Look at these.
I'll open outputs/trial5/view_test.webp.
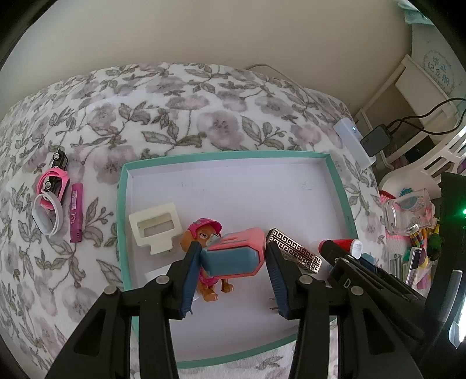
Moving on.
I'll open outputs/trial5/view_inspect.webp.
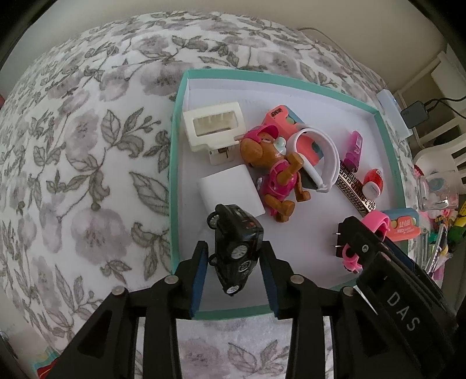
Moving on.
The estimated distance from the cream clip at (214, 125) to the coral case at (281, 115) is 6.9 centimeters.
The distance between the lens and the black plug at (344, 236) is 11.5 centimeters.
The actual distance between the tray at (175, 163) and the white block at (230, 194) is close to 5.0 centimeters.
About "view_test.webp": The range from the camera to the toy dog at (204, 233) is 16.1 centimeters.
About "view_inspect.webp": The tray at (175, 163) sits 13.5 centimeters from the camera.
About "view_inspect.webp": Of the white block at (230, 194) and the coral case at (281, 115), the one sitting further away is the coral case.
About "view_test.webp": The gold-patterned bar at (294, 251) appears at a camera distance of 19.3 centimeters.
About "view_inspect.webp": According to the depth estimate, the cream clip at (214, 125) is 14.3 centimeters from the camera.
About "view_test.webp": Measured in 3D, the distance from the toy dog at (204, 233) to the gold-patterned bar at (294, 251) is 10.6 centimeters.
